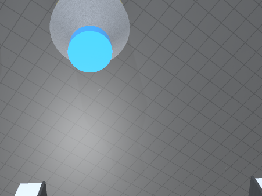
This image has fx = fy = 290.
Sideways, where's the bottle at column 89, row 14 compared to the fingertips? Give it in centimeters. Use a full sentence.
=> Relative to the jaws, the side-to-side position of the bottle at column 89, row 14 is 3.4 cm left.
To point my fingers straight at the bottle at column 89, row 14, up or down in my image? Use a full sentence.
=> To face the bottle at column 89, row 14 head-on, the arm should shift in its camera frame up.
